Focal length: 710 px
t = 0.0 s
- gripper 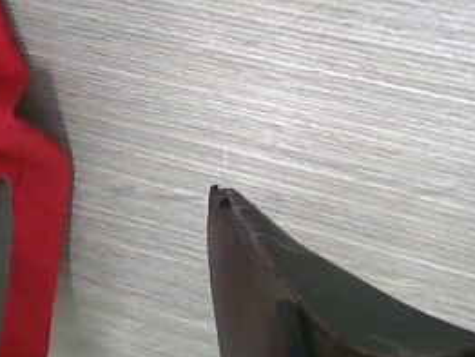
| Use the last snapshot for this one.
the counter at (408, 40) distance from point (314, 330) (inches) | 6.4 |
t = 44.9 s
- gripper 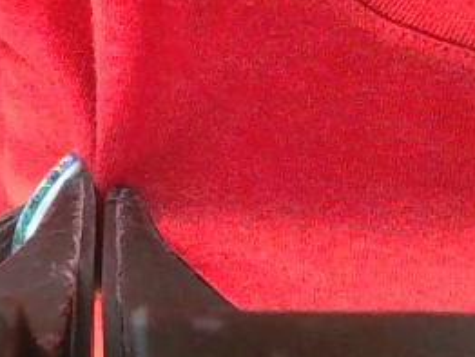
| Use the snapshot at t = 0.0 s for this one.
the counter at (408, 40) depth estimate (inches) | 8.7 |
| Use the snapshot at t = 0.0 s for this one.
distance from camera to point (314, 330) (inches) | 3.0 |
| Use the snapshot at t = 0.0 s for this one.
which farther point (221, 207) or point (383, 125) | point (383, 125) |
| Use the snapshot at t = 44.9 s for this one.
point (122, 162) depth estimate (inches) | 5.8 |
